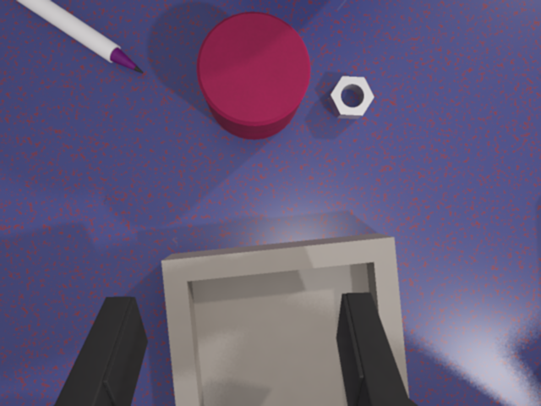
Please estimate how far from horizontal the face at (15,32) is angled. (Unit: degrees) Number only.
0
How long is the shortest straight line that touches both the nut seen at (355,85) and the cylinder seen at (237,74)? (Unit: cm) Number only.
1.3
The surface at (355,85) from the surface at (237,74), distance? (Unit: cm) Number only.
5.8
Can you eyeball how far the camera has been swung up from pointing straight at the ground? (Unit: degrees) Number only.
3
